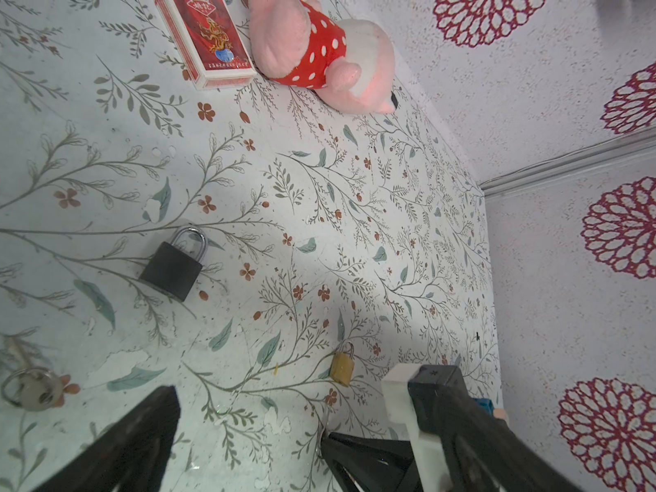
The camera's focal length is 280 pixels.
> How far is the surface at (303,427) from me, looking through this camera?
248 millimetres, roughly.
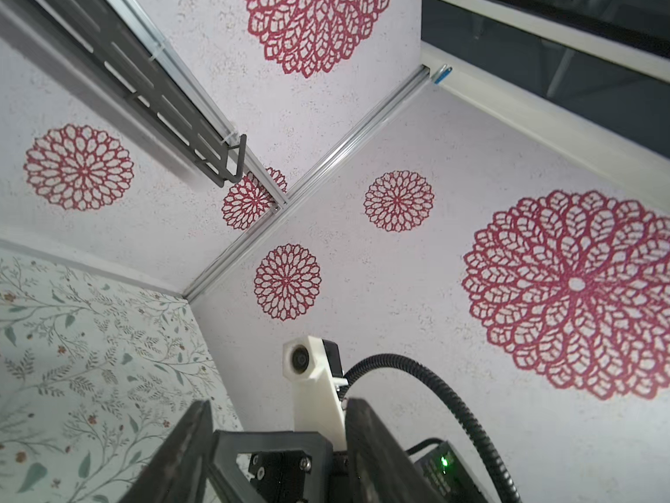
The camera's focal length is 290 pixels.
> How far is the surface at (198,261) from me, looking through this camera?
823 millimetres, roughly.
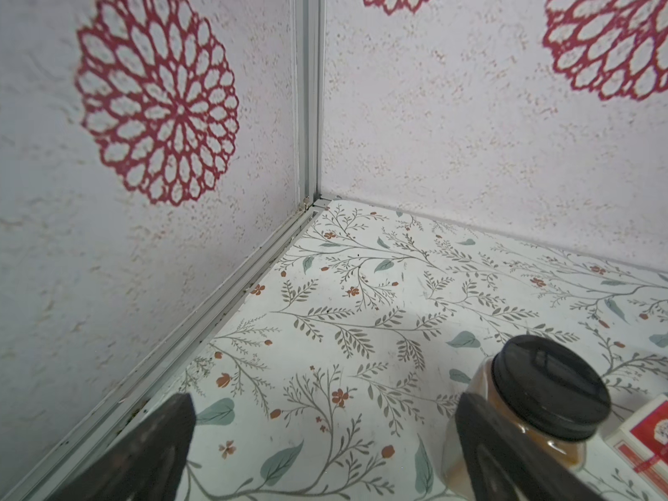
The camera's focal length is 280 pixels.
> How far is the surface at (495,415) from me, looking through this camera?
78 millimetres, roughly.
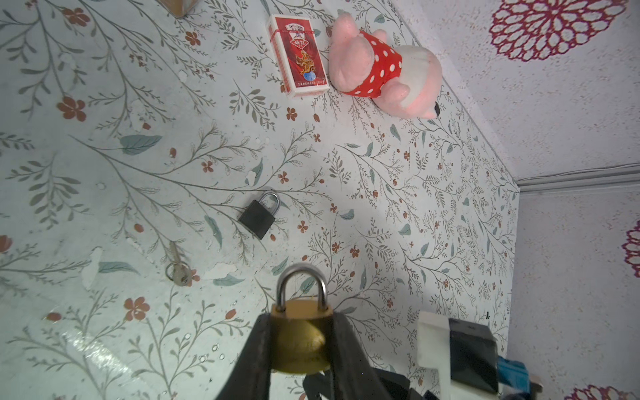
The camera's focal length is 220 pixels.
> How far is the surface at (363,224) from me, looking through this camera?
336 millimetres, roughly.
